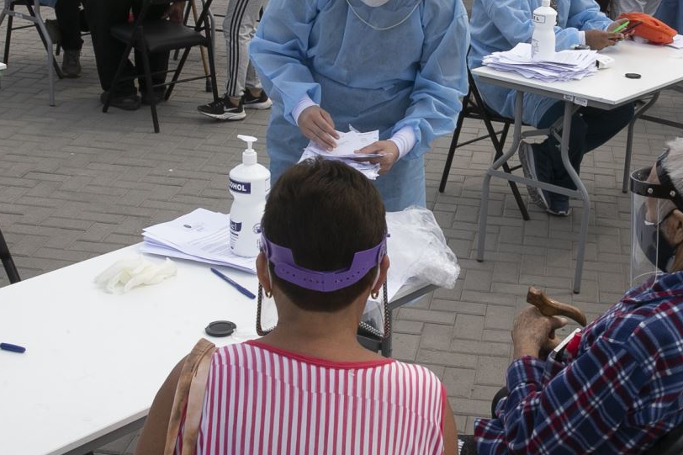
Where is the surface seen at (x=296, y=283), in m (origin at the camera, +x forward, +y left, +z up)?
(1.67, 0.07, -0.08)

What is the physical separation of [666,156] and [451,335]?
7.18 feet

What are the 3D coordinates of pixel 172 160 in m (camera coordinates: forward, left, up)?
(6.21, 0.93, 0.38)

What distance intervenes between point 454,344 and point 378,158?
48.4 inches

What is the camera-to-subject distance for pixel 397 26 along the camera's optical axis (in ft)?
11.2

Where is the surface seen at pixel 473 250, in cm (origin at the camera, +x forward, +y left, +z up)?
(516, -63, -11)

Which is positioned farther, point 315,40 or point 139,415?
point 315,40

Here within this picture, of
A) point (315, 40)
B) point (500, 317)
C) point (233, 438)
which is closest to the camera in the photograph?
point (233, 438)

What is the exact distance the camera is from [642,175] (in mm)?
2341

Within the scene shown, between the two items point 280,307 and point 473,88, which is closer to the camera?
point 280,307

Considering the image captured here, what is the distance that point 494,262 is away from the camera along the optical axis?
503 cm

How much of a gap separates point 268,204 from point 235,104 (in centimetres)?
535

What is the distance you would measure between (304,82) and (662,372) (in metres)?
1.80

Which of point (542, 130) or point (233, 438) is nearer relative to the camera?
point (233, 438)

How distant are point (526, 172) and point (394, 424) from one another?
4.02m

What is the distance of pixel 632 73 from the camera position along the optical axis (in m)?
4.89

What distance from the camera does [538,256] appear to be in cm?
514

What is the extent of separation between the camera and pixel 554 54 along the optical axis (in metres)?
4.80

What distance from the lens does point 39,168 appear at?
19.6 ft

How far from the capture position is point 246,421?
1.61 m

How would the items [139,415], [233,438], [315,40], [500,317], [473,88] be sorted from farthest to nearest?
[473,88] → [500,317] → [315,40] → [139,415] → [233,438]

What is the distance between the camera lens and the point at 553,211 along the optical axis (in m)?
5.60

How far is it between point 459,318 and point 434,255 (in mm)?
1671
